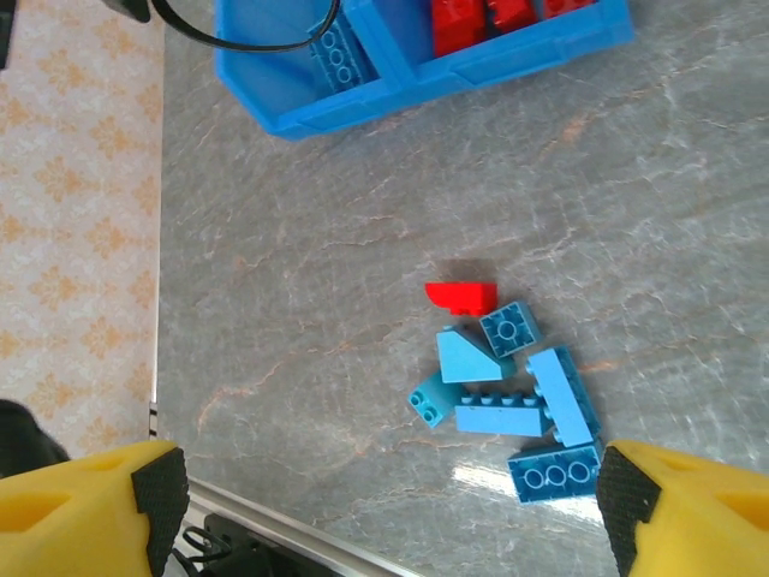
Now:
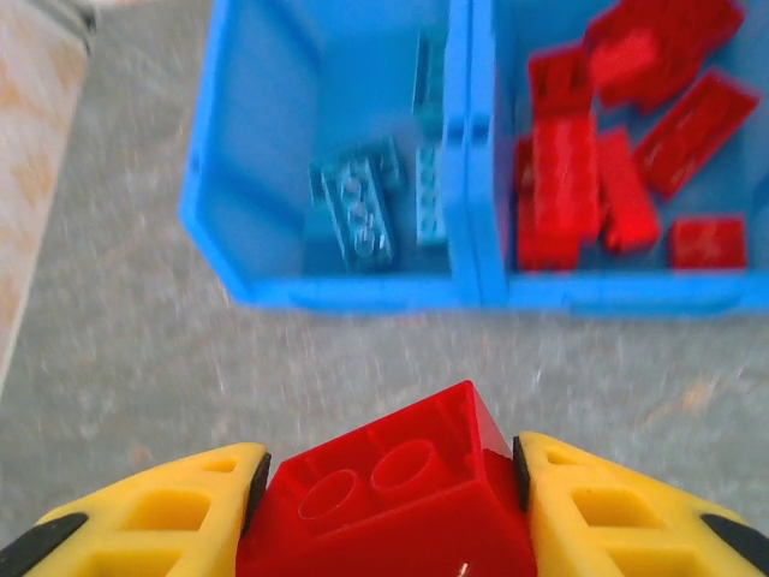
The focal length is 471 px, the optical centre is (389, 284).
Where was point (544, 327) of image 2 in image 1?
[471, 108]
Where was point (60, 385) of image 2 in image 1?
[189, 231]
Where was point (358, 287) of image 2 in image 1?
[333, 101]
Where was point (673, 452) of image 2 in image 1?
[556, 174]
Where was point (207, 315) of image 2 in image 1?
[264, 162]
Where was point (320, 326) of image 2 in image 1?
[332, 149]
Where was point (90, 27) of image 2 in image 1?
out of view
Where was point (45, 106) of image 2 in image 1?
[147, 47]
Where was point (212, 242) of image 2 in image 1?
[239, 88]
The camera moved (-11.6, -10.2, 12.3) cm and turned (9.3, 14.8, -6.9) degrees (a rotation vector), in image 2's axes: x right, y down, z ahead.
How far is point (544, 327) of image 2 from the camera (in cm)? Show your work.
Match in image 1: (471, 108)
Lens distortion: small
Corrected for the turn = (471, 108) rotated by (-9.3, -14.8, 6.9) degrees = (362, 196)
Shift in x = 362 − 544 = -182 px
Pixels from centre = 362 − 389 = -27 px
Depth = (focal length × move right − pixels from centre × move ahead) ÷ shift = (471 × (-11.6) − (-27) × 12.3) ÷ (-182) = (-5463.6 − (-332.1)) ÷ (-182) = -5131.5 ÷ (-182) = 28.2 cm
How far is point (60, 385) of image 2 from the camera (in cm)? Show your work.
Match in image 1: (189, 231)
Lens distortion: small
Corrected for the turn = (189, 231) rotated by (-9.3, -14.8, 6.9) degrees = (32, 270)
Shift in y = 270 − 385 = -115 px
Pixels from centre = 270 − 284 = -14 px
Depth = (focal length × move down − pixels from centre × move ahead) ÷ shift = (471 × (-10.2) − (-14) × 12.3) ÷ (-115) = (-4804.2 − (-172.2)) ÷ (-115) = -4632 ÷ (-115) = 40.3 cm
